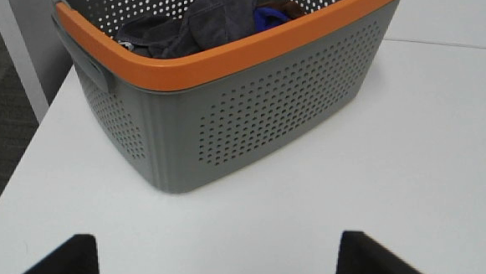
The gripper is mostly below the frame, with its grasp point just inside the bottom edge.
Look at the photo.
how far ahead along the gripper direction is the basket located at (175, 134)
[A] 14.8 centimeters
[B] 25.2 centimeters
B
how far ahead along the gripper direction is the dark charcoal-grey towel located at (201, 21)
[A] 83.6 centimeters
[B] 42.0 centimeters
B
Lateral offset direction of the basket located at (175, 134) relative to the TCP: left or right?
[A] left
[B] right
A
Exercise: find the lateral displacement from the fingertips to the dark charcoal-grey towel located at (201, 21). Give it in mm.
Left: 13 millimeters
